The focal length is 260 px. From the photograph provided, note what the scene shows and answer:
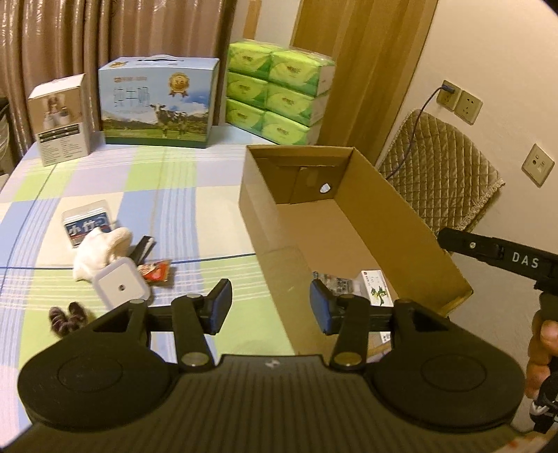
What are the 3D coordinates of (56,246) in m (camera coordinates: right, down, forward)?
(-0.365, 0.042, 0.329)

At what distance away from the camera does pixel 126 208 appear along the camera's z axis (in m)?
0.424

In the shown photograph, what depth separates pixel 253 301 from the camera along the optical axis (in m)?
0.356

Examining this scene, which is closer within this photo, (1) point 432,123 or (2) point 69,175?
(2) point 69,175

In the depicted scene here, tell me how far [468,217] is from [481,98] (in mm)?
383

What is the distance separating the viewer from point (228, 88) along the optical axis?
649 millimetres

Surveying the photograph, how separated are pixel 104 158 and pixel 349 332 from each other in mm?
630

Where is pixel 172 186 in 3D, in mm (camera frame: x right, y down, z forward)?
(-198, -70, 489)

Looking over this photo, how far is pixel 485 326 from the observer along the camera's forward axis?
595 mm

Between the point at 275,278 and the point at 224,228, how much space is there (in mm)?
149

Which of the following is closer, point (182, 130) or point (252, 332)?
point (252, 332)

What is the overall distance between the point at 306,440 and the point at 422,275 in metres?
0.386

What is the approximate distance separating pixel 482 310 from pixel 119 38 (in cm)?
195.9

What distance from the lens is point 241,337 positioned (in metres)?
0.314

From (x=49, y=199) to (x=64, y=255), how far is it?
17.1cm

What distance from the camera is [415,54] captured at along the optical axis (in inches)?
27.40

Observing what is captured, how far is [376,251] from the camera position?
0.448m

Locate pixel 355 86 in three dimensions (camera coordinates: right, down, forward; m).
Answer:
(0.270, -0.443, 0.742)

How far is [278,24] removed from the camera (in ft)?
2.083

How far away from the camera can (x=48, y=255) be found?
12.32 inches

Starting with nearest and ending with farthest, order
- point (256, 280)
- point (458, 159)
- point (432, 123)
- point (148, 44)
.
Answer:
1. point (256, 280)
2. point (458, 159)
3. point (432, 123)
4. point (148, 44)

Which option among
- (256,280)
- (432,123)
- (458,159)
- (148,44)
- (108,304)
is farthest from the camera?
(148,44)

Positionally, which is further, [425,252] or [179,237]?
[179,237]
